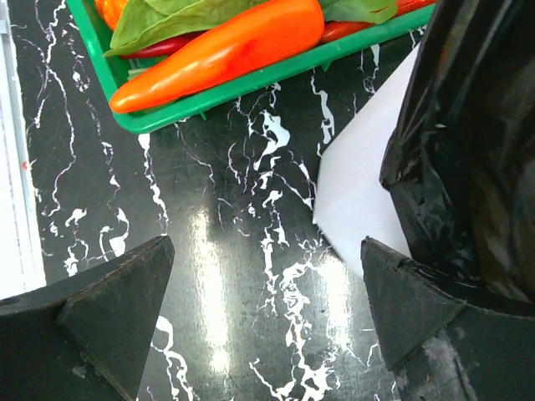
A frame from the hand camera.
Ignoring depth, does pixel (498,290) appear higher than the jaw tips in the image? No.
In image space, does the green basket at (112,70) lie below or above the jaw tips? The green basket at (112,70) appears above the jaw tips in the frame.
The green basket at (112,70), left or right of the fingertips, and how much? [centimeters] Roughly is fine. That's 12 cm to the left.
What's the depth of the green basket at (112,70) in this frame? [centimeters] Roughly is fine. 25 cm or so.
